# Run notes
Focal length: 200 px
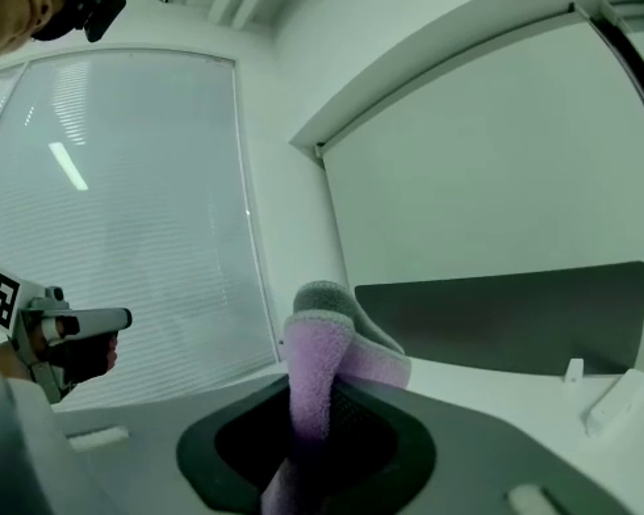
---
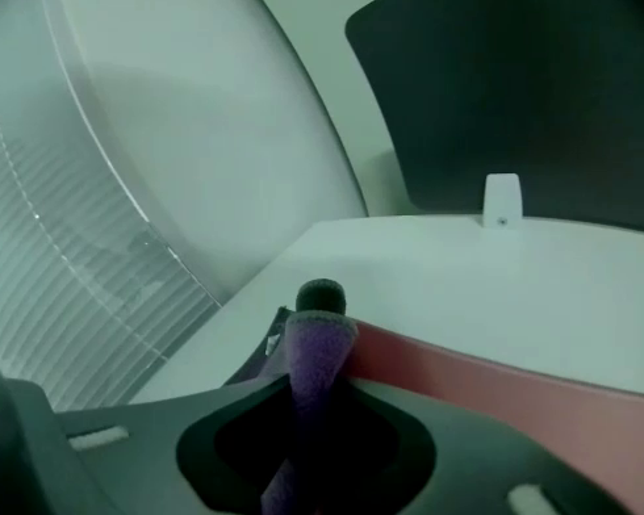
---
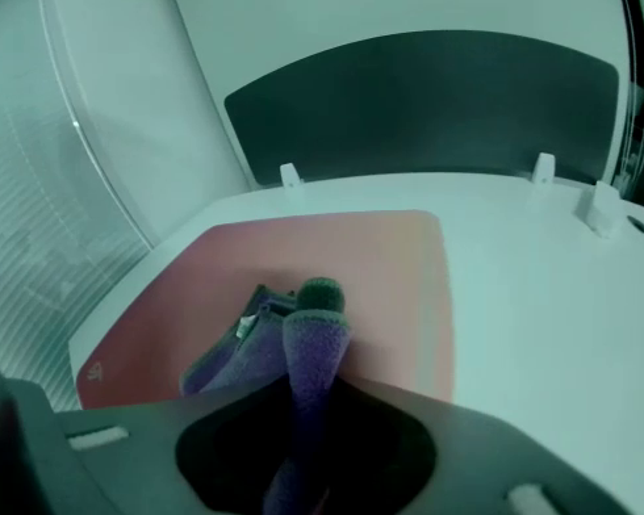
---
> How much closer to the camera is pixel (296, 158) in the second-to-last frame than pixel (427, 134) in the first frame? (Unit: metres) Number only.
0.26
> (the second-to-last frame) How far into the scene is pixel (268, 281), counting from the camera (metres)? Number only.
0.33
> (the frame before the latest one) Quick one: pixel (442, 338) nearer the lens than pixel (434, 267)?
yep
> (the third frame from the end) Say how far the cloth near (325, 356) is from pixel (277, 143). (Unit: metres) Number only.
1.08
